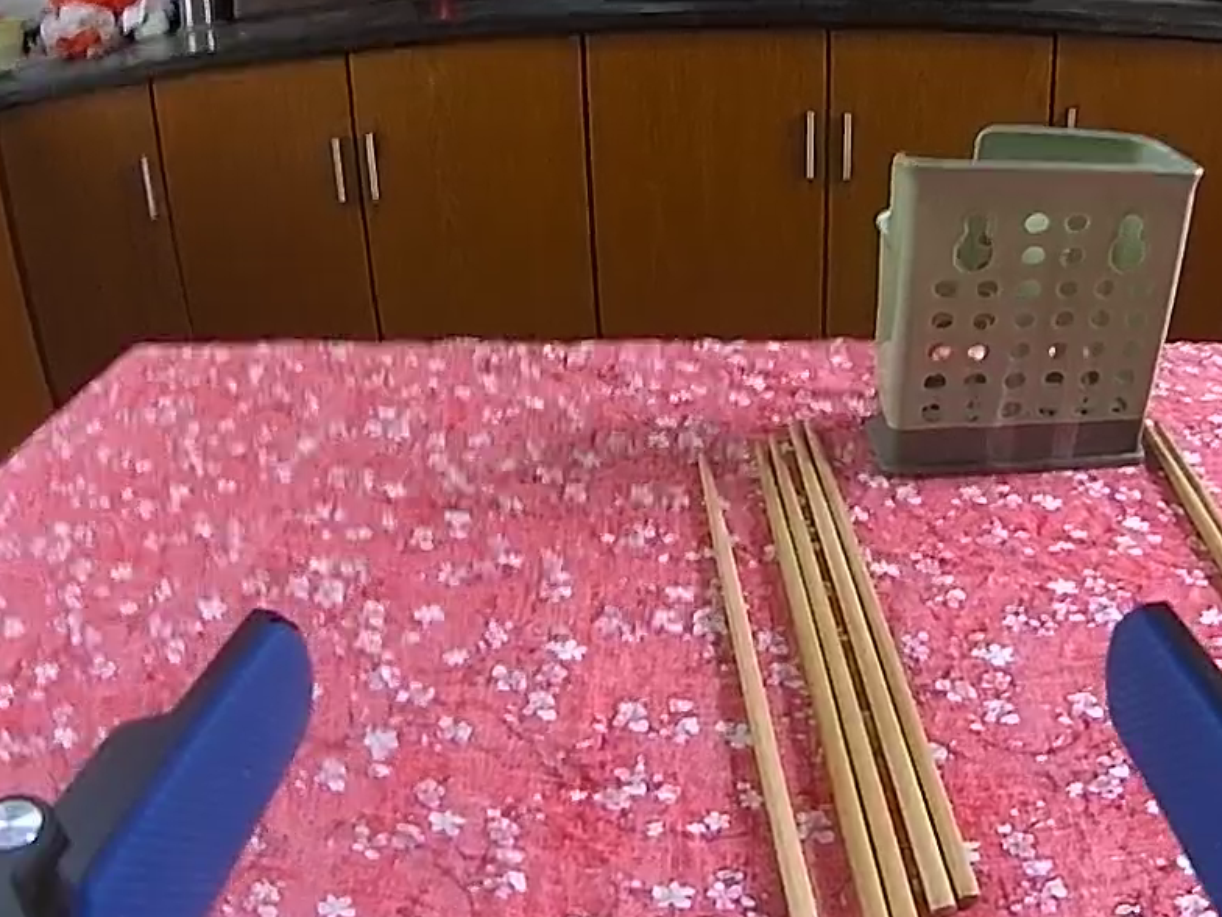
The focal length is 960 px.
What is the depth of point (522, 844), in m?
0.239
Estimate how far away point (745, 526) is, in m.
0.389
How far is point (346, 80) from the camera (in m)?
1.410
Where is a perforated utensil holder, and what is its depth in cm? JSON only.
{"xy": [1017, 318], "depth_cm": 39.3}
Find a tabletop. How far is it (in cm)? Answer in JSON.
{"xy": [409, 584], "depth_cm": 34.9}
